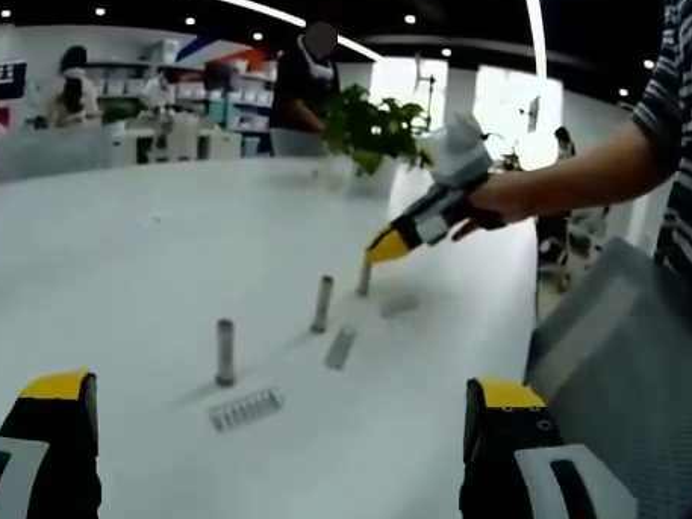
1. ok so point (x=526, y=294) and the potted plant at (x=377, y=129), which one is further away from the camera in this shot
potted plant at (x=377, y=129)
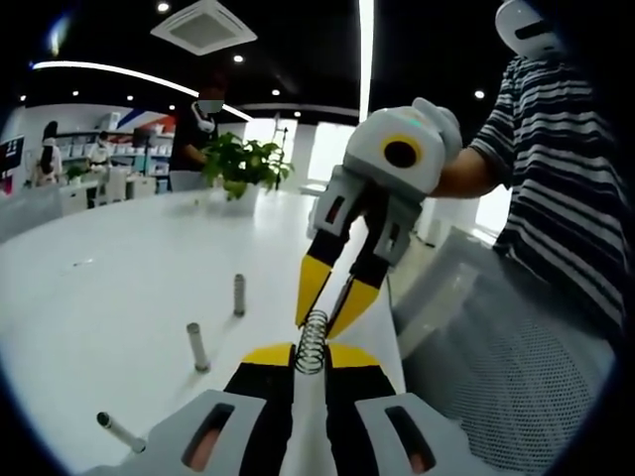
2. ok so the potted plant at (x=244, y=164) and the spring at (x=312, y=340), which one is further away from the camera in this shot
potted plant
